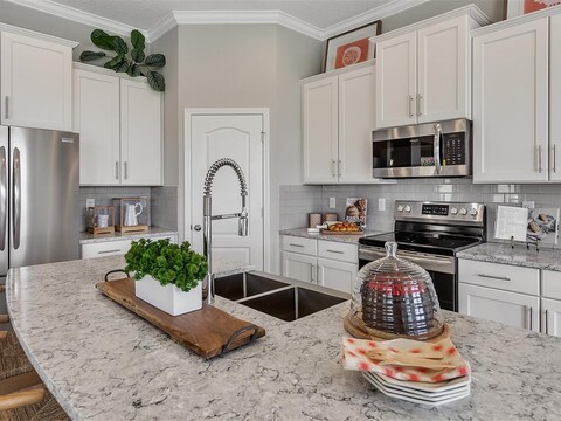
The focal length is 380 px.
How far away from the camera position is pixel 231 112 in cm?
369

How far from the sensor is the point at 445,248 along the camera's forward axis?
8.13 ft

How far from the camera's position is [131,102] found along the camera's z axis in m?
3.80

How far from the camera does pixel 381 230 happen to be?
3.59 metres

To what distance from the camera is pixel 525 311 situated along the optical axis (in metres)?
2.16

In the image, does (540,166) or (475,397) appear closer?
(475,397)

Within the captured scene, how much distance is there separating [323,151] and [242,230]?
2.34 m

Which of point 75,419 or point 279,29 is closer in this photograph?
point 75,419

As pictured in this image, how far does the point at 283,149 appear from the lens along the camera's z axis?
378cm

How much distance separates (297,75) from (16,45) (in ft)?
7.83

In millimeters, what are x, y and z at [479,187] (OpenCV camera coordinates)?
(1555, -177, 2910)

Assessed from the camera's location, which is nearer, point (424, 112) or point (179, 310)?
point (179, 310)

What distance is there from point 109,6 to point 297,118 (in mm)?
2036

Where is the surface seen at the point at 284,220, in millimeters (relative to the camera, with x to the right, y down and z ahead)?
(45, 100, 3791)

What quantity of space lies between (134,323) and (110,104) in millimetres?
3002

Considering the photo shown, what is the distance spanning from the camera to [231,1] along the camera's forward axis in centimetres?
347

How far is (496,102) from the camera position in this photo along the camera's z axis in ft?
8.26

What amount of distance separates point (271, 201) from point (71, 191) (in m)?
1.70

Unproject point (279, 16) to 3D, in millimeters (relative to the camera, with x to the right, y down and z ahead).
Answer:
(-2, -1861, 3644)

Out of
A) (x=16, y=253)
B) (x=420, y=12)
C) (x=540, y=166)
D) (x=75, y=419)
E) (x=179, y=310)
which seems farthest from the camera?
(x=420, y=12)

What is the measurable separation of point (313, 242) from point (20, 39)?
2847 mm

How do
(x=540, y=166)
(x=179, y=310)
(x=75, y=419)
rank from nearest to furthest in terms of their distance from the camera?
1. (x=75, y=419)
2. (x=179, y=310)
3. (x=540, y=166)

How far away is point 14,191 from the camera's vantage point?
273 cm
